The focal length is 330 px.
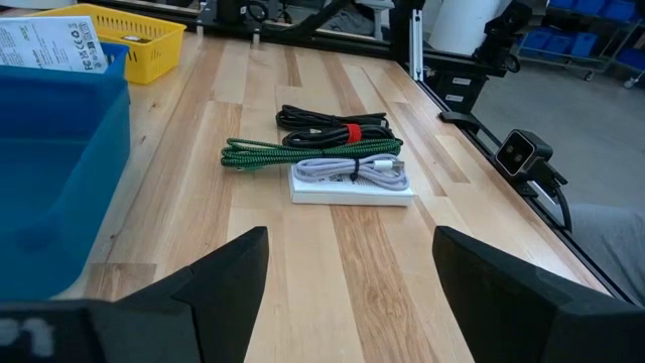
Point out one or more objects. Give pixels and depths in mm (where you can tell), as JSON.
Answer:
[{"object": "green braided cable", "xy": [303, 154]}, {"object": "white flat packet", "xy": [348, 189], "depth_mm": 325}, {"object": "white cable", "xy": [368, 167]}, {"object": "red tie", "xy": [353, 132]}]

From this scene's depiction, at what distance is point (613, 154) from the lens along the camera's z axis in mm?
2523

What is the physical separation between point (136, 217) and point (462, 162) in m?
0.397

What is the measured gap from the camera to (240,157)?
1.062 feet

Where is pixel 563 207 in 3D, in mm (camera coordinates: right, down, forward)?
(281, 27, 379)

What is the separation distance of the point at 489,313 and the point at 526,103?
365.2cm

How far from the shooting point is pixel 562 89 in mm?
3750

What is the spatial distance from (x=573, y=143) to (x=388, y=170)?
2.936 meters

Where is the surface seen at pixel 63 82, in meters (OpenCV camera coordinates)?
(-0.233, -0.091, 0.287)

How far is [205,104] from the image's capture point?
0.439 m

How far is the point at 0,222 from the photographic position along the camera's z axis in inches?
9.39

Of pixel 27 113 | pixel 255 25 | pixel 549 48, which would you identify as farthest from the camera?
pixel 549 48

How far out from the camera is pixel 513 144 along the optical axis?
0.431 metres

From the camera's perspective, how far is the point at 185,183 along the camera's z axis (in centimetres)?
31.0

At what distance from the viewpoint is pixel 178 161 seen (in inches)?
13.08

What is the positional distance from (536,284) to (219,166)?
316mm

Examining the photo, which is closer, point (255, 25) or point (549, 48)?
point (255, 25)

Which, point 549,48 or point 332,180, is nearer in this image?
point 332,180
